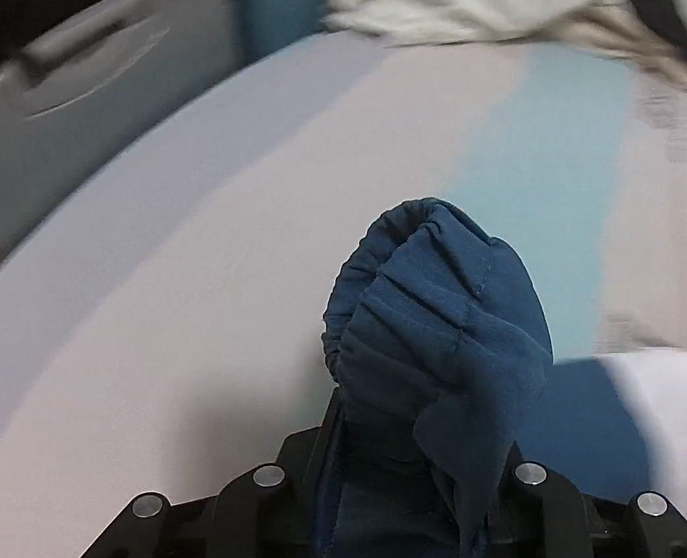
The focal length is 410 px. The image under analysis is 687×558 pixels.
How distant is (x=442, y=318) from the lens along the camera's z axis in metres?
0.08

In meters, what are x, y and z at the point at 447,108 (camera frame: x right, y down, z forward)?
(0.107, -0.185, 0.403)

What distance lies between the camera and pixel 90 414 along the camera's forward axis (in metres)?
0.21

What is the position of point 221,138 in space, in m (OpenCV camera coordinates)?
(-0.121, -0.136, 0.370)

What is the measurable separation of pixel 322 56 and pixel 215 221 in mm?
310

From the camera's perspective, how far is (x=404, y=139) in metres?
0.36

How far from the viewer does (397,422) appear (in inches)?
3.39

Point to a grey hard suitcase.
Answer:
(70, 94)

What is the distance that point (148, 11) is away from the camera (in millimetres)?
368

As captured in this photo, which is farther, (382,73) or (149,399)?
(382,73)

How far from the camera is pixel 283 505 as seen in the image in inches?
2.76

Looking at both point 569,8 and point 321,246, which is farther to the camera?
point 569,8

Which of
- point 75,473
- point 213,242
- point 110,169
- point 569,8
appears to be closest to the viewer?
point 75,473

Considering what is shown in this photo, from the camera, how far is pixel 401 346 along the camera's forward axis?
0.08m

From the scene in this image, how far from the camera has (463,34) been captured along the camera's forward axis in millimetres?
513

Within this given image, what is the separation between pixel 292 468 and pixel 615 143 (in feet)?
1.64

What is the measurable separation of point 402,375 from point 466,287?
0.95 inches

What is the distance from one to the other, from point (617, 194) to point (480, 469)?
0.38 m
